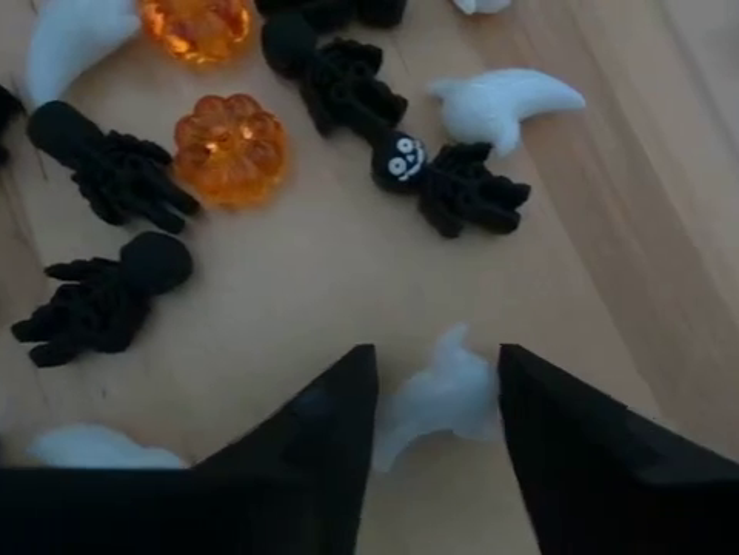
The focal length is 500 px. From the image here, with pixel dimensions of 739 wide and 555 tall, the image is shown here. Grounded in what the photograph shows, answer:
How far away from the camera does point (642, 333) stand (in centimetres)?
11.5

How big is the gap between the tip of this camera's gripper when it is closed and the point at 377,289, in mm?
21

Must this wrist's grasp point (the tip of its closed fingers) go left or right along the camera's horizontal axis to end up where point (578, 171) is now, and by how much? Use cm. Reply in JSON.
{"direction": "right", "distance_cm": 3.6}

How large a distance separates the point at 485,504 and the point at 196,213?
0.090 meters

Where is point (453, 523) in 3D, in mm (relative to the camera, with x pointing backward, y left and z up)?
(-107, -18, -53)

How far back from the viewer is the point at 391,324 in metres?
0.111

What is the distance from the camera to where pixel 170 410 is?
10.7 cm

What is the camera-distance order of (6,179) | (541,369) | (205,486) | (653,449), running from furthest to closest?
(6,179)
(541,369)
(653,449)
(205,486)

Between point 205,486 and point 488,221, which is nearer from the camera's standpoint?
point 205,486

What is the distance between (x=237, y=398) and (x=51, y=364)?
0.037 m

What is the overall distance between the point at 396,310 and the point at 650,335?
0.060 meters

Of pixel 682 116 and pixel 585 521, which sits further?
pixel 682 116

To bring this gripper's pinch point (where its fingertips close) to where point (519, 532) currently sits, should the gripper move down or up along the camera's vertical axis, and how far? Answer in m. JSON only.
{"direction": "down", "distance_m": 0.037}

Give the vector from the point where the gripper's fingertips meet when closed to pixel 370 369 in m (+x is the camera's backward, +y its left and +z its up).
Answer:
(0.015, 0.014, 0.002)

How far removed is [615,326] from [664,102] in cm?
5.7

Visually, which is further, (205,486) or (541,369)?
(541,369)

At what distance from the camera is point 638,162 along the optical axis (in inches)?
4.69

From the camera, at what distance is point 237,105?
10.9 cm

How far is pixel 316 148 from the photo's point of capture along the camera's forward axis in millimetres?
114

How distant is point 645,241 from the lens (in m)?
0.117

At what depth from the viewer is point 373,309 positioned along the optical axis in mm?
111

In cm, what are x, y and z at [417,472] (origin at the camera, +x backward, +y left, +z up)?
(-10.8, -1.1, -4.2)

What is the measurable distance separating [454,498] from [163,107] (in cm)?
10.8

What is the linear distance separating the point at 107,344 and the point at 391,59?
3.45 inches

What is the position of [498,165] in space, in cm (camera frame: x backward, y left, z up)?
(-11.6, -3.0, 2.6)

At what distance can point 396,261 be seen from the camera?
0.371 feet

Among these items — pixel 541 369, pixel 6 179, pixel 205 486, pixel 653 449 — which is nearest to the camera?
pixel 205 486
